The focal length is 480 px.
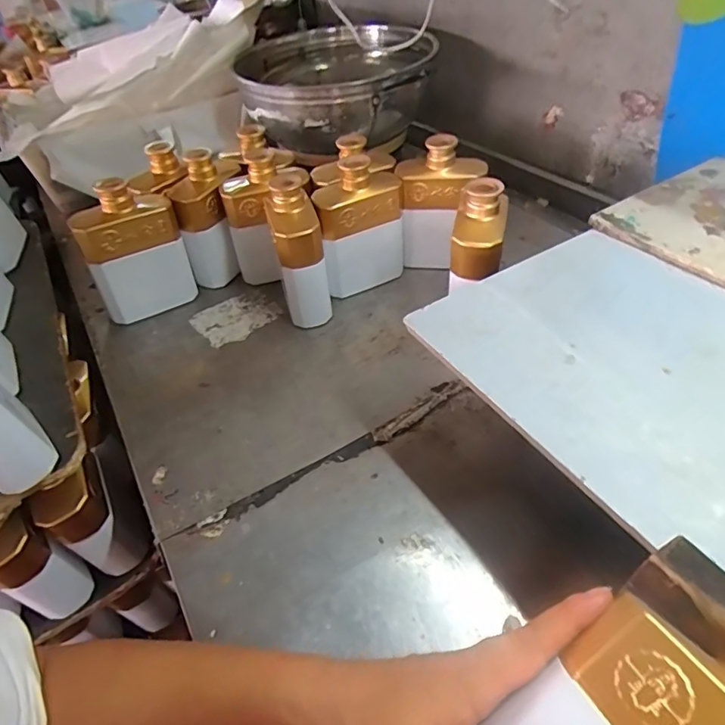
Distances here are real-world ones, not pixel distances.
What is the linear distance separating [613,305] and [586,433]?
144 mm

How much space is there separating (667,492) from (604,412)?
6.3 centimetres

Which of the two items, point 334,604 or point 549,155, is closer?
point 334,604

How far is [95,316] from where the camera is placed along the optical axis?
2.176 feet

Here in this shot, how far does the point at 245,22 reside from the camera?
73.8 centimetres

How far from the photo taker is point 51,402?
19.91 inches

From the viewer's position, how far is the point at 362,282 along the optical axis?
0.634 meters

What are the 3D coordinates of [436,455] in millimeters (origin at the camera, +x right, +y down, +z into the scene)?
(70, 89, 457)

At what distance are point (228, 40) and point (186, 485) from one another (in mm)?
670

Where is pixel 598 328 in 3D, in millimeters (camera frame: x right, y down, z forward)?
(188, -27, 384)

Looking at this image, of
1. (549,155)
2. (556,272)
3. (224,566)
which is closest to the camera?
(224,566)

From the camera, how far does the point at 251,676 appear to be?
0.260 meters

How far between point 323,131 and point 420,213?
204mm

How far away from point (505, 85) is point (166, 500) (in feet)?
2.410

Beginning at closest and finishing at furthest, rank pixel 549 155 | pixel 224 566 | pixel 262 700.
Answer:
1. pixel 262 700
2. pixel 224 566
3. pixel 549 155

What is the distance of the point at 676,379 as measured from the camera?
343 mm

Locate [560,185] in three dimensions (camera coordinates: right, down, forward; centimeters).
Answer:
(30.7, -27.6, 75.0)

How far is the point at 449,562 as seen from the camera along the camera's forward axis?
38.4 cm

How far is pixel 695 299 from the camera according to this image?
39.9 centimetres

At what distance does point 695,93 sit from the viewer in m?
0.540

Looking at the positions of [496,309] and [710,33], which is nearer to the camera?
[496,309]

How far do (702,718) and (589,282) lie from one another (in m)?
0.324

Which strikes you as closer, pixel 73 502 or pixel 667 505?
pixel 667 505
